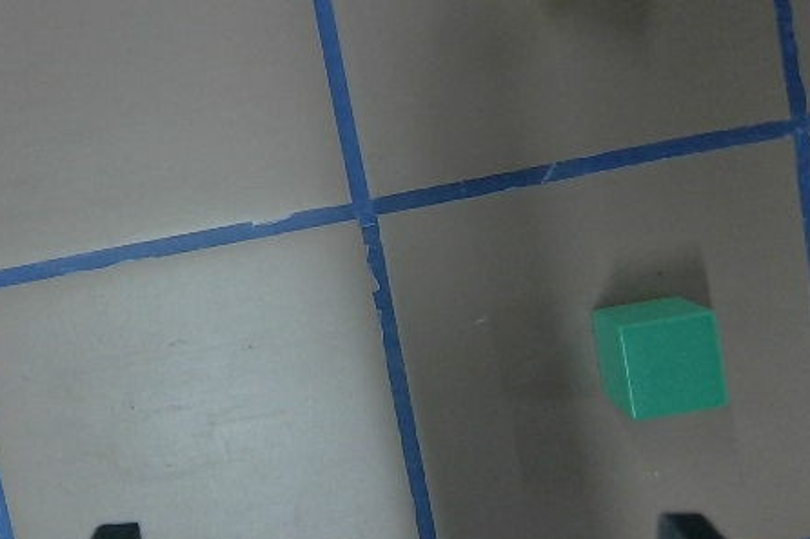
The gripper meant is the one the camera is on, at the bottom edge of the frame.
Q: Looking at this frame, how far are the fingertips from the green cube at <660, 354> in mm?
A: about 305 millimetres
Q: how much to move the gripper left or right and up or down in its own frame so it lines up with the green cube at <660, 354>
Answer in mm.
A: right by 152 millimetres, then down by 32 millimetres
